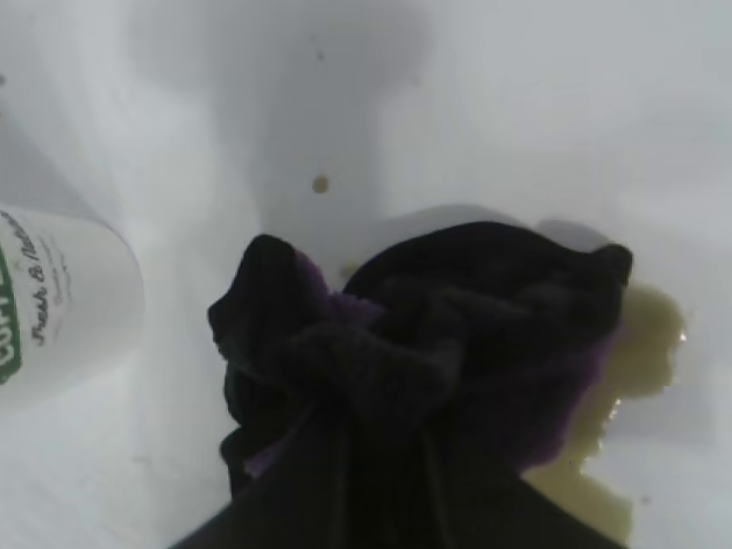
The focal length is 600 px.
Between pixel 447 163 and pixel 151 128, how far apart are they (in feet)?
0.335

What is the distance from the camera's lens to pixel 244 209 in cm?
18.6

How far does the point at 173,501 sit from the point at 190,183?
10.3 centimetres

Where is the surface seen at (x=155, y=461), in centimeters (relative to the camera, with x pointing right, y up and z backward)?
(-6.9, -6.1, -19.9)

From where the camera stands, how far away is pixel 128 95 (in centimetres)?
20.2

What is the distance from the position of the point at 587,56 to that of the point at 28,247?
15.3cm

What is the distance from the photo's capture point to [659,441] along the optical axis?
14.3 centimetres

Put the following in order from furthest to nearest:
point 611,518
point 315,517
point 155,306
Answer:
point 155,306
point 611,518
point 315,517

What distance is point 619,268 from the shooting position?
0.142 metres

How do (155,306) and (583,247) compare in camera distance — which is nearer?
(583,247)

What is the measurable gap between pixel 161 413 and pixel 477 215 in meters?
0.121

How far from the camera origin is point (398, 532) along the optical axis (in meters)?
0.090

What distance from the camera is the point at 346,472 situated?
0.083 metres

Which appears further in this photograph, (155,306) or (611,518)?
(155,306)

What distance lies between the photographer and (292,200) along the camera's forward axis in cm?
17.9

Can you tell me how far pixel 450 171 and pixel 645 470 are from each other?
0.088 metres

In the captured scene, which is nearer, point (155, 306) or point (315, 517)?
point (315, 517)

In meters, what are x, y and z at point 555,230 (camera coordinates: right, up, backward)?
(0.048, 0.011, -0.151)

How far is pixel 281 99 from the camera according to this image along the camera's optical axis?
0.592 feet

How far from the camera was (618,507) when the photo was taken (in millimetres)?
146

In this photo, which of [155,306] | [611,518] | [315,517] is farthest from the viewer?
[155,306]

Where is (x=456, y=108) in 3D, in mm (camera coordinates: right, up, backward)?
(24, 45, -160)

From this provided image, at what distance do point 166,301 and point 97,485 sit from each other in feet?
0.228
